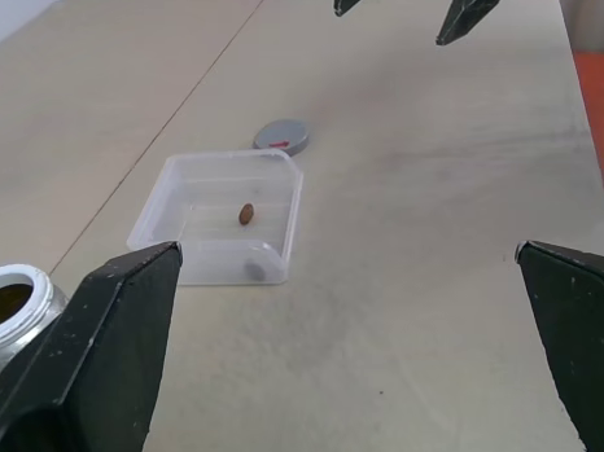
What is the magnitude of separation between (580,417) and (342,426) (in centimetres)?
20.3

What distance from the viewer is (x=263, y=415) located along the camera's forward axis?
278mm

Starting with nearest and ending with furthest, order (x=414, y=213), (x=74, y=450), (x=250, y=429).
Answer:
(x=74, y=450) < (x=250, y=429) < (x=414, y=213)

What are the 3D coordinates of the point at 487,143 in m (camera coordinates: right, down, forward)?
(0.156, -0.069, 0.423)

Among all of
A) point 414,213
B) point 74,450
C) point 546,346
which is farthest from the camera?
point 414,213

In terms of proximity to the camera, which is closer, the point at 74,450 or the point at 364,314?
the point at 74,450

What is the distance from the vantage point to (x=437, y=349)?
292mm

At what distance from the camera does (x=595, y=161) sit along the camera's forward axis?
38.1cm

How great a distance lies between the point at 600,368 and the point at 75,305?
7.7cm

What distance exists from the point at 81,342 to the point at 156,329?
0.075 ft

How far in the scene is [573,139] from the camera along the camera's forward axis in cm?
40.8

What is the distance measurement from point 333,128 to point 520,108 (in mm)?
168

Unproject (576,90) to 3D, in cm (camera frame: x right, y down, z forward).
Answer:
(25.0, -12.4, 45.8)

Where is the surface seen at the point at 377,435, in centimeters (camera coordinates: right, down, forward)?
(4.0, 10.9, 26.1)

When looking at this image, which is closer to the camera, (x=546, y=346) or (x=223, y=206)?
(x=546, y=346)

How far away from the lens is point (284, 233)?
37.9cm

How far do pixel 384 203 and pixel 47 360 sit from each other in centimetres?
34.0

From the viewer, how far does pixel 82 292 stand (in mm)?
73

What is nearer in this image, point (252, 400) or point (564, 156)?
point (252, 400)

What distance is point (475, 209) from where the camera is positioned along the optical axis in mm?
369

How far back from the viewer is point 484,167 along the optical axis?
40.1cm

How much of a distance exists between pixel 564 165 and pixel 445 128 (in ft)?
0.34

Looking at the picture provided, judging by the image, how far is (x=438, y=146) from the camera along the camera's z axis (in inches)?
16.83
